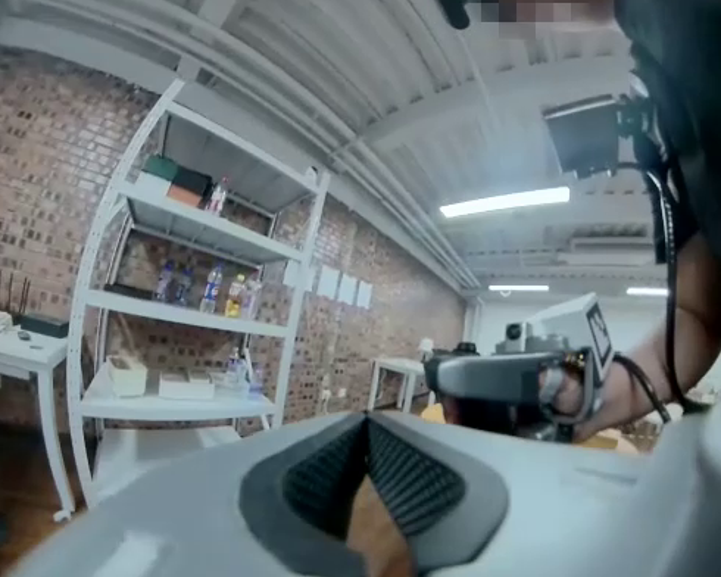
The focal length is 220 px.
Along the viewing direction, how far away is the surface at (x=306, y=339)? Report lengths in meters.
1.91
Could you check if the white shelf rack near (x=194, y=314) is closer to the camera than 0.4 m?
no
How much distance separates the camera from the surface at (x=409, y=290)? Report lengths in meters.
3.30
